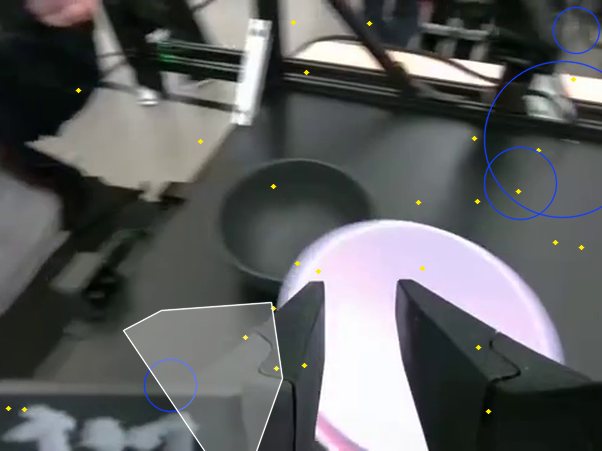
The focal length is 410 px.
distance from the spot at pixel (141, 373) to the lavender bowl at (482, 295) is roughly 11 inches
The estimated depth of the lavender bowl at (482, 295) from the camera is 10 inches.
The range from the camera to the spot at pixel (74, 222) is 31 inches.
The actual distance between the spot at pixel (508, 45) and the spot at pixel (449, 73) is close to 5 inches.
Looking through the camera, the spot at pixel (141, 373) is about 14 inches away.
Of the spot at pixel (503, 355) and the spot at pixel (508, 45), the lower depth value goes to the spot at pixel (503, 355).
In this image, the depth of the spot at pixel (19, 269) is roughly 27 inches.
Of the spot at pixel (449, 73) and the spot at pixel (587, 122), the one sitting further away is the spot at pixel (449, 73).
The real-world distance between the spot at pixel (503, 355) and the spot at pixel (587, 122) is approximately 25 inches.
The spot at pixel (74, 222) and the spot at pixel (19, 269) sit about 5 inches from each other.
